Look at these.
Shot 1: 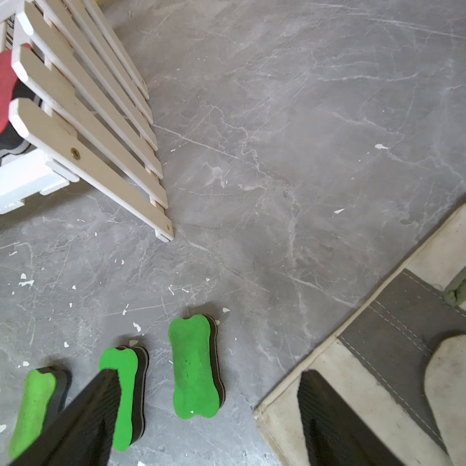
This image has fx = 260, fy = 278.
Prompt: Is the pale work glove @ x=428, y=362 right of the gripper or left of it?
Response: Right.

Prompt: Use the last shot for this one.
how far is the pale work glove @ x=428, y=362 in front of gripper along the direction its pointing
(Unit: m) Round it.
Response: 0.06 m.

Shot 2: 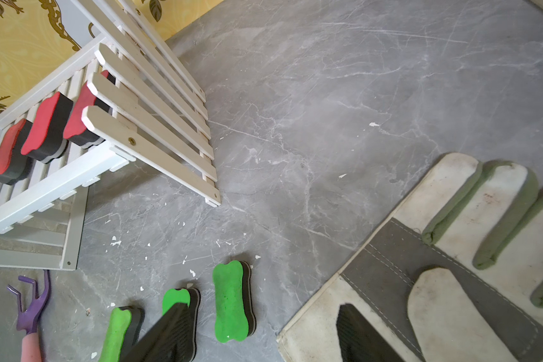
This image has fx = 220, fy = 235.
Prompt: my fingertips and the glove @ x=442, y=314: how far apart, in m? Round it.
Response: 0.17 m.

